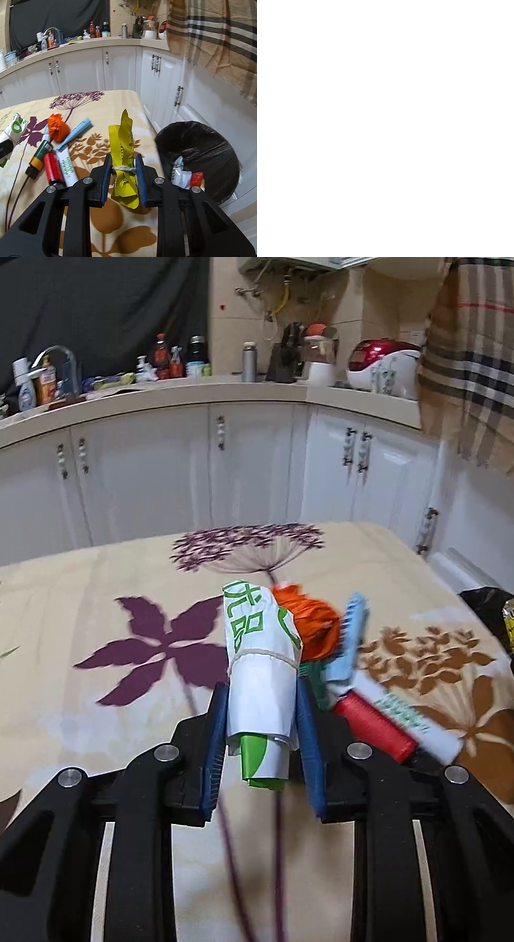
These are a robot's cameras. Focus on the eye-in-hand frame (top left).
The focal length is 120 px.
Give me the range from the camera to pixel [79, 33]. ~107.7 cm
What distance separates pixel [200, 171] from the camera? ~32.5 cm
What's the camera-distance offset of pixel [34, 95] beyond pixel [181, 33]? ~53.6 cm
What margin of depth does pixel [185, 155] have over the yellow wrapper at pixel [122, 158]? ~27.6 cm
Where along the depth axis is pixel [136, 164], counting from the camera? ~10.8 cm
